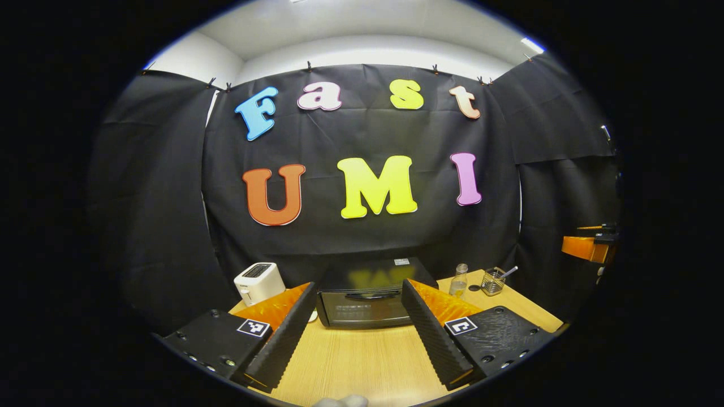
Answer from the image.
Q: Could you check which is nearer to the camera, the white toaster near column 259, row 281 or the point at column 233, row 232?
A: white toaster near column 259, row 281
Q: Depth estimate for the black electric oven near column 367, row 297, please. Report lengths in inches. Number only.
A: 14.6
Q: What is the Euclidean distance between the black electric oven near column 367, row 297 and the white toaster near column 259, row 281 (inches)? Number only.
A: 15.2
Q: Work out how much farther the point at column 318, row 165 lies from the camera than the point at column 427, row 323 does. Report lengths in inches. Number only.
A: 25.4
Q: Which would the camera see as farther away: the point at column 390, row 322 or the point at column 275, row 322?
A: point at column 390, row 322
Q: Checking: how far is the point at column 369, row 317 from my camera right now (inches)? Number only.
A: 16.4
